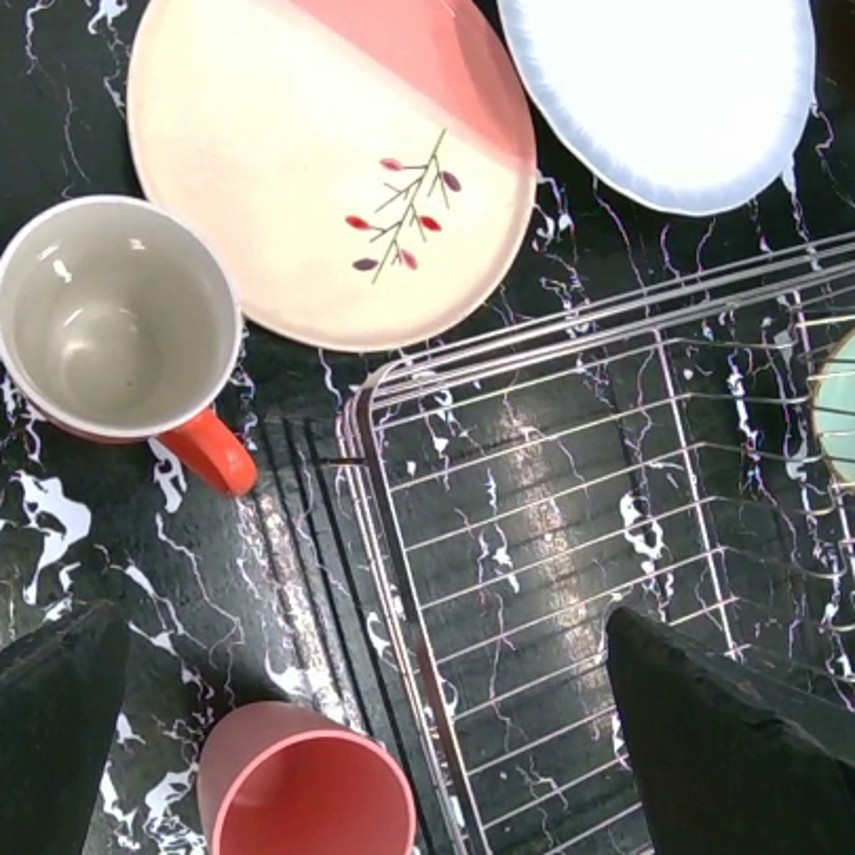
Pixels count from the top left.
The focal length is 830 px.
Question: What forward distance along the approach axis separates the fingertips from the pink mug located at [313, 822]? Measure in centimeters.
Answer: The pink mug located at [313, 822] is 5.0 centimeters ahead.

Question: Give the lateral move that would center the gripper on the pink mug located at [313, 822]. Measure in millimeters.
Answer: Probably 28 millimeters to the left.

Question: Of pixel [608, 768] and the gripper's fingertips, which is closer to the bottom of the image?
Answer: Pixel [608, 768] is nearer the bottom of the image than the gripper's fingertips.

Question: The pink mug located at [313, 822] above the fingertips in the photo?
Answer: No.

